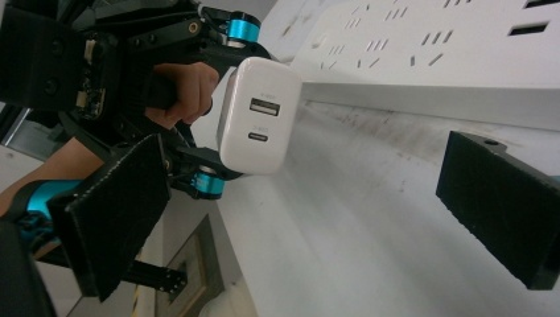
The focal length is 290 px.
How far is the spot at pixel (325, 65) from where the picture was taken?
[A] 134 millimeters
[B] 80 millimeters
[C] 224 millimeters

C

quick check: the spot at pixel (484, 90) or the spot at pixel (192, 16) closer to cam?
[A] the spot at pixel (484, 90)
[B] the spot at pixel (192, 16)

A

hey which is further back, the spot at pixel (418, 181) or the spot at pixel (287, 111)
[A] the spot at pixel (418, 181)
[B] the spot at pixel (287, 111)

A

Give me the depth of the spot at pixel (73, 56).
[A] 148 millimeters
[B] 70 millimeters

A

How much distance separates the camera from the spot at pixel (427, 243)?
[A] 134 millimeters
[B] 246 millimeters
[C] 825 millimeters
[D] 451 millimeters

A

